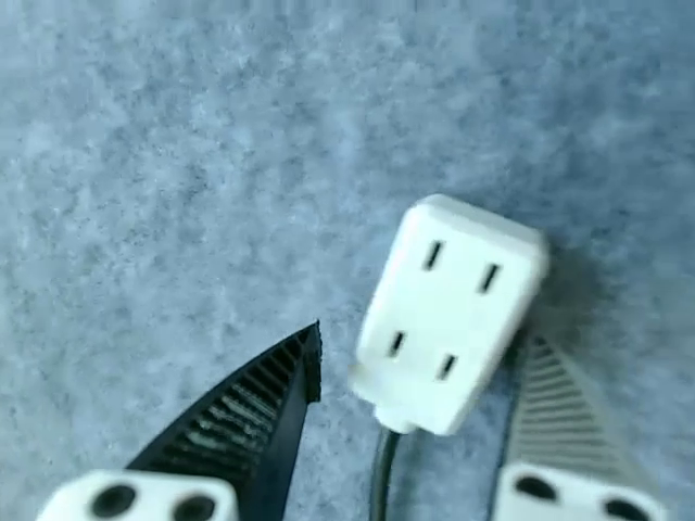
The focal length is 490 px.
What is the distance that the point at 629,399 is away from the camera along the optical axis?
0.103 metres

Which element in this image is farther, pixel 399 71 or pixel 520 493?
pixel 399 71

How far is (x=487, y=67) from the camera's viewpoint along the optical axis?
94 millimetres

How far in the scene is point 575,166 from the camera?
9.4 centimetres

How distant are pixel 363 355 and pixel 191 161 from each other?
0.062m

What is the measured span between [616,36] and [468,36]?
2.6 cm

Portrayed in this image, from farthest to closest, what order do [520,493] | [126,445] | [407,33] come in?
[126,445]
[407,33]
[520,493]

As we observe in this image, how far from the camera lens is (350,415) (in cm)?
12.6

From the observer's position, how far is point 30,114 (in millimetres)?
128

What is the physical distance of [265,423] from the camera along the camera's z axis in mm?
92

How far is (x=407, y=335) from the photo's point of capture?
0.336 ft

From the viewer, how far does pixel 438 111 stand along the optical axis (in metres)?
0.099

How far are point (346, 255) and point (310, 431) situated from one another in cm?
5.1

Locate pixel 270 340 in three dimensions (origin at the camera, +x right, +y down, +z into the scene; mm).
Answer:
(-20, 21, 127)

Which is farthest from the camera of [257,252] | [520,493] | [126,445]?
[126,445]

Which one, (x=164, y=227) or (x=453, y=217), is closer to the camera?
(x=453, y=217)

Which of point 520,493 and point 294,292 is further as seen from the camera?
point 294,292

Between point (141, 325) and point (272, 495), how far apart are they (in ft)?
0.226

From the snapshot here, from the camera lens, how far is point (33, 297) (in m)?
0.147

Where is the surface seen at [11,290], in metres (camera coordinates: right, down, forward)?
(-0.102, 0.009, 0.149)

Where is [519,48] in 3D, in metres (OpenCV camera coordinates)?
(0.032, -0.040, 0.092)

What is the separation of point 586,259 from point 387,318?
0.136 ft

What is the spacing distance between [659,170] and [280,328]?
0.290 feet
